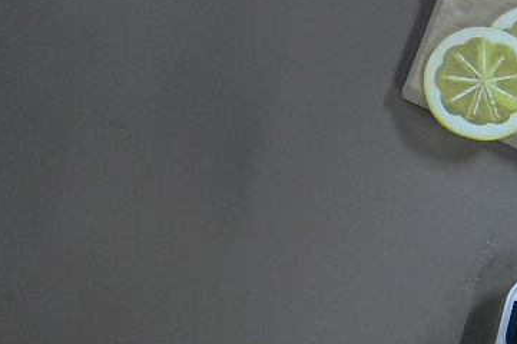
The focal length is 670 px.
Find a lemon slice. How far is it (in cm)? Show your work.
Position in the image: (481, 79)
Edges: (481, 27), (481, 139)
Span in pixels = 139 - 27 = 112 px
Physical span ~ 5.7 cm
Depth = focal length * physical span / span in pixels = 670 * 5.7 / 112 = 34.1 cm
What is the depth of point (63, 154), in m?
0.332
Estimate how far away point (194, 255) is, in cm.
33.2
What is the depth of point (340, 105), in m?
0.349
